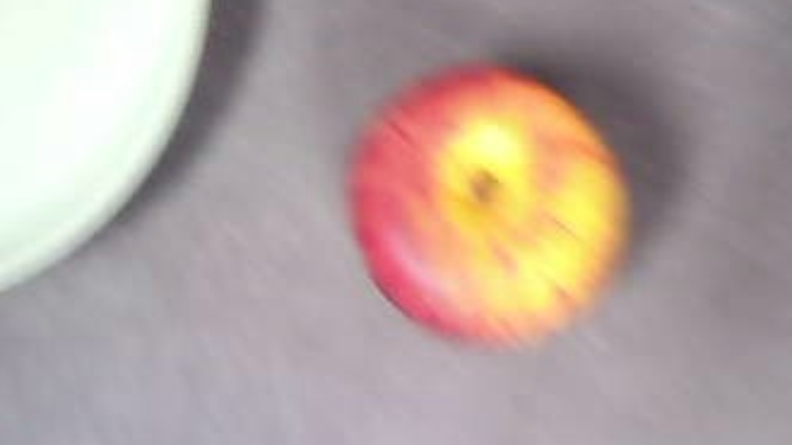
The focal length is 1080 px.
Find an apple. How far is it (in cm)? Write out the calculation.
Pixel: (487, 188)
Edge pixels: (386, 107), (587, 307)
Apparent span = √((587 - 386)² + (307 - 107)²) = 284 px
Actual span ≈ 7.2 cm
Depth = focal length × actual span / apparent span = 1080 × 7.2 / 284 = 27.4 cm
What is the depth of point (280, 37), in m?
0.34
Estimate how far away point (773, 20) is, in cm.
31.4
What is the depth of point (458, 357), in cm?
33.3
